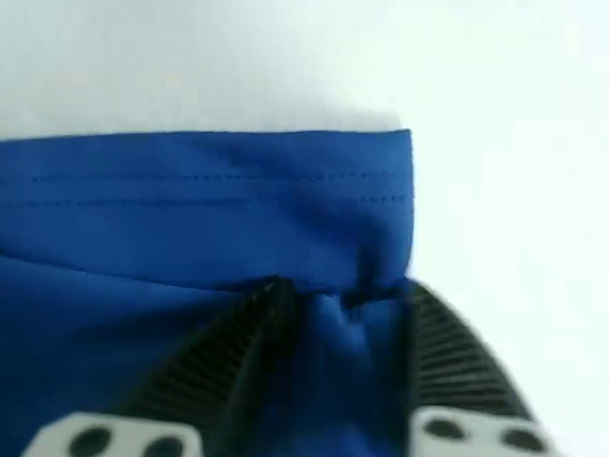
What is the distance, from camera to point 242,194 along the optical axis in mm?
122

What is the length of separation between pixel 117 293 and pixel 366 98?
8.5 cm

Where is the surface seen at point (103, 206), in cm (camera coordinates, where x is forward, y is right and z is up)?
(12.0, -5.3, 0.6)

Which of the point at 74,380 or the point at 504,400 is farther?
the point at 74,380

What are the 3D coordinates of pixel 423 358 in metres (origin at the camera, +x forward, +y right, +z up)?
(0.095, 0.025, -0.028)

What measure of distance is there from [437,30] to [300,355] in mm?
93

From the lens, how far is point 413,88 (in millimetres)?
117

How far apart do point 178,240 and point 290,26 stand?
0.064m

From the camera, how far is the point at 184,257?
0.408 feet

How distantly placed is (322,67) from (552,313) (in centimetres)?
9.9

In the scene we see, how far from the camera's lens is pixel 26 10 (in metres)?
0.112

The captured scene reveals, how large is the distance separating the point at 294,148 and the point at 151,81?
0.131 ft

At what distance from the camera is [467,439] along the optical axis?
2.90 inches

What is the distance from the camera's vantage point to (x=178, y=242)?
0.123 metres

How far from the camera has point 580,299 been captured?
0.133 m

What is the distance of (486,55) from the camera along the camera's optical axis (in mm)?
118

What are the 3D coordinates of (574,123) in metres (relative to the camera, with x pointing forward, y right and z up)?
(0.125, 0.077, 0.030)

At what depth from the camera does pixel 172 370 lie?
96mm

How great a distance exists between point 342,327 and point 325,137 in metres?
0.051

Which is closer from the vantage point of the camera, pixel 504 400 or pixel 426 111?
pixel 504 400
